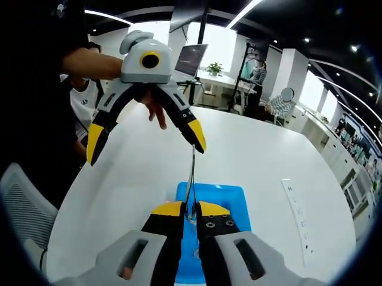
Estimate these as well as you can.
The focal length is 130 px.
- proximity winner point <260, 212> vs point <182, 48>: point <260, 212>
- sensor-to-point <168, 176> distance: 279 mm
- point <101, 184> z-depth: 222 mm
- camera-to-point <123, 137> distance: 363 mm
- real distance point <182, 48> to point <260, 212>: 1067 mm
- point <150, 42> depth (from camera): 118 mm
